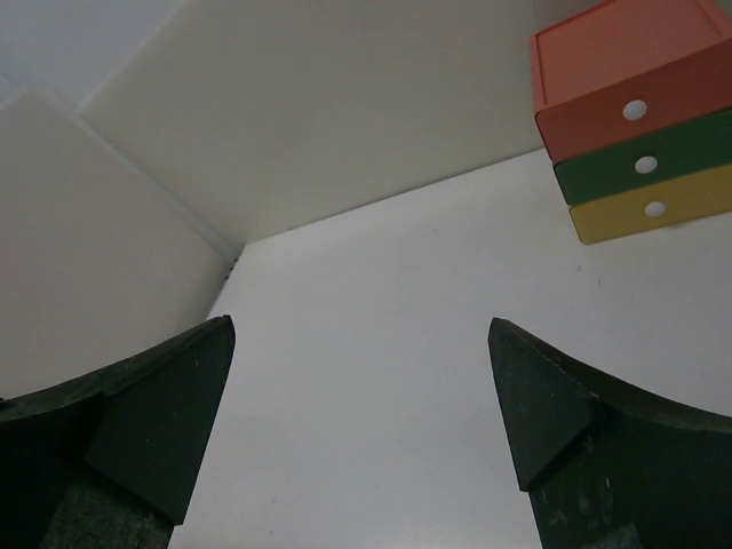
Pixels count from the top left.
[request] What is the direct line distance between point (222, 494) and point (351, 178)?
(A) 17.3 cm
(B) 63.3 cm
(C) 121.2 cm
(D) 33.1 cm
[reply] B
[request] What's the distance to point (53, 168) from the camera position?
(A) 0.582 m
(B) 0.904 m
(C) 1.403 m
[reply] B
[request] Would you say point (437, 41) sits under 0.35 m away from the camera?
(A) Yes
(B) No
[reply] B
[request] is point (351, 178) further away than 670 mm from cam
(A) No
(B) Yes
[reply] B
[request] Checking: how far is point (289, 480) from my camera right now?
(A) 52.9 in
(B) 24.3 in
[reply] B
